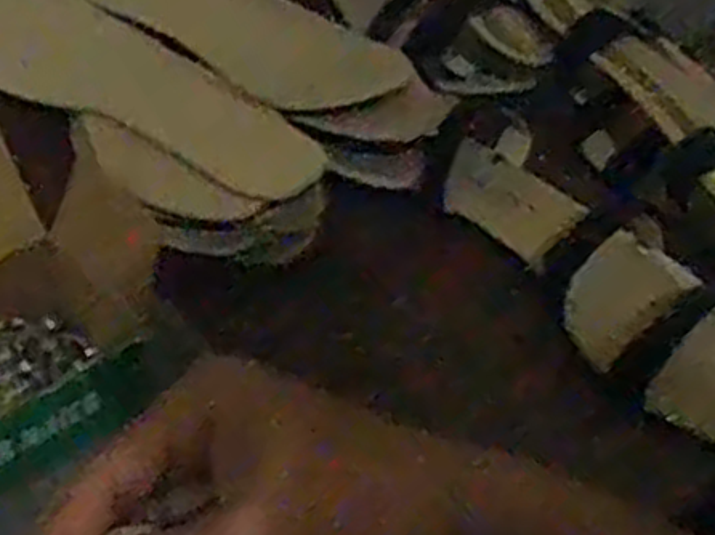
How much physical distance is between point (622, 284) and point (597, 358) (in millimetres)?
42

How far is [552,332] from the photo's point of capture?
0.54 m

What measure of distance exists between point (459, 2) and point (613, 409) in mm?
243

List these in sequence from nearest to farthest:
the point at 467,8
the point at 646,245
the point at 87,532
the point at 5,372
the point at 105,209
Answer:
the point at 87,532, the point at 5,372, the point at 105,209, the point at 646,245, the point at 467,8

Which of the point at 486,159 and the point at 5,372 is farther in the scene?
the point at 486,159

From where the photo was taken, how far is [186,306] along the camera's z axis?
0.51 m

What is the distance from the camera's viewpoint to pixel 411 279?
0.55 meters

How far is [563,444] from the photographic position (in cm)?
51.0

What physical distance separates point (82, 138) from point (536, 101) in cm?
24.0

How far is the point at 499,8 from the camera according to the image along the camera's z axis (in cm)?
62.1

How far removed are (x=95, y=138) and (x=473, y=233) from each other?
19.4cm

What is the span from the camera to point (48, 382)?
1.461 ft

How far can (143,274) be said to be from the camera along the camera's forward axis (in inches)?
20.00

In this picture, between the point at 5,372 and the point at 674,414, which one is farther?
the point at 674,414

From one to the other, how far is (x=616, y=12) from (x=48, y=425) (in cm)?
38.0

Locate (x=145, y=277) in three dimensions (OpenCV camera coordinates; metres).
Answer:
(-0.097, 0.005, 0.508)

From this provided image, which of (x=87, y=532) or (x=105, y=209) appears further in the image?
(x=105, y=209)

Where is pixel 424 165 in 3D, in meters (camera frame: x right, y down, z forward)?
(0.034, -0.053, 0.585)

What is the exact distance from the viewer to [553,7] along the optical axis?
2.018ft

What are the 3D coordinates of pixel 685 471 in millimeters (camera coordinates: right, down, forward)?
(143, 89, 502)

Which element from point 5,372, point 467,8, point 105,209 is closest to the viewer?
point 5,372

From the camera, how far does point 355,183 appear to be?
1.856 feet

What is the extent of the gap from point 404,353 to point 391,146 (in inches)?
4.44
